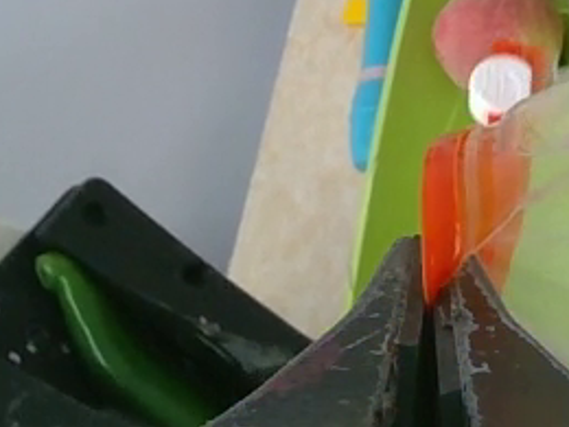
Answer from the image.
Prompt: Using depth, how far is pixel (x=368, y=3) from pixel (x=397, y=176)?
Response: approximately 19.2 cm

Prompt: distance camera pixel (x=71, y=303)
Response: approximately 25.3 cm

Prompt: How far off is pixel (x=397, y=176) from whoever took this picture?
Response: approximately 56.1 cm

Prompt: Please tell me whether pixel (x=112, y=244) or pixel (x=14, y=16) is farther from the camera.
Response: pixel (x=14, y=16)

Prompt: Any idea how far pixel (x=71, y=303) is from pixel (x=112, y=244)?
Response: approximately 1.8 cm

